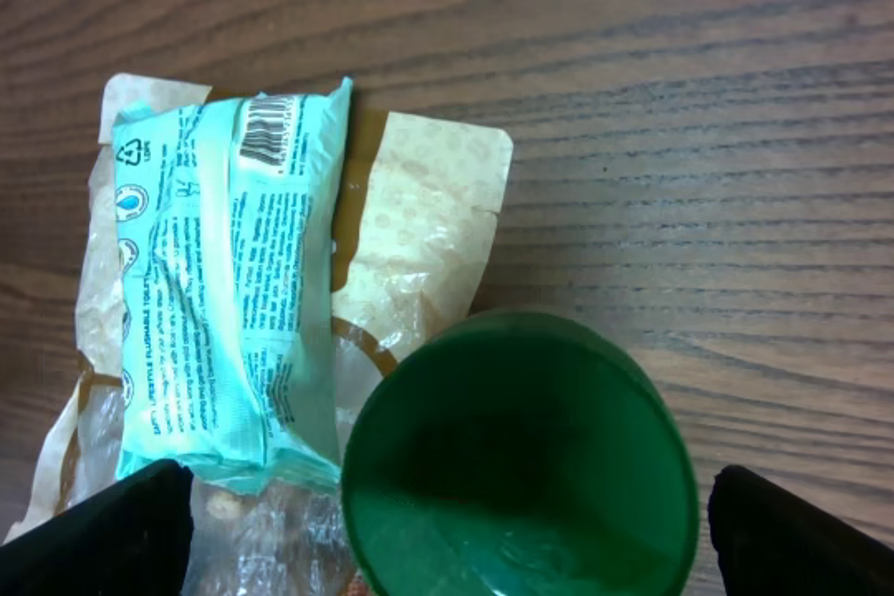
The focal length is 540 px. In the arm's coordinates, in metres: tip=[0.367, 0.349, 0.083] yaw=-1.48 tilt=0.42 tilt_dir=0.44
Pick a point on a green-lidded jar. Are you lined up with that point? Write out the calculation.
Green-lidded jar: at (522, 485)
Spot straight below the gripper: (465, 485)
Offset right in the image ≈ 0.010 m
Offset up in the image ≈ 0.001 m
Image right, in the arm's axes = (cos(yaw), sin(yaw)) = (cos(-1.48), sin(-1.48)) = (0.091, -0.996)
Image up, in the arm's axes = (-sin(yaw), cos(yaw)) = (0.996, 0.091)
Move = offset right × image right + offset up × image up = 0.010 × (0.091, -0.996) + 0.001 × (0.996, 0.091) = (0.002, -0.010) m
New position = tip + move = (0.367, 0.349) + (0.002, -0.010) = (0.369, 0.339) m
Distance to move = √(0.002² + (-0.010)²) = 0.010 m
Lined up (within 0.02 m)? 0.010 < 0.02, so yes
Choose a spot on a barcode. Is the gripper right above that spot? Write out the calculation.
Barcode: at (264, 148)
Spot straight below the gripper: (465, 485)
Offset right in the image ≈ -0.069 m
Offset up in the image ≈ 0.076 m
Image right, in the arm's axes = (cos(yaw), sin(yaw)) = (cos(-1.48), sin(-1.48)) = (0.091, -0.996)
Image up, in the arm's axes = (-sin(yaw), cos(yaw)) = (0.996, 0.091)
Move = offset right × image right + offset up × image up = -0.069 × (0.091, -0.996) + 0.076 × (0.996, 0.091) = (0.069, 0.076) m
New position = tip + move = (0.367, 0.349) + (0.069, 0.076) = (0.436, 0.425) m
Distance to move = √(0.069² + 0.076²) = 0.103 m
Lined up (within 0.02 m)? 0.103 ≥ 0.02, so no
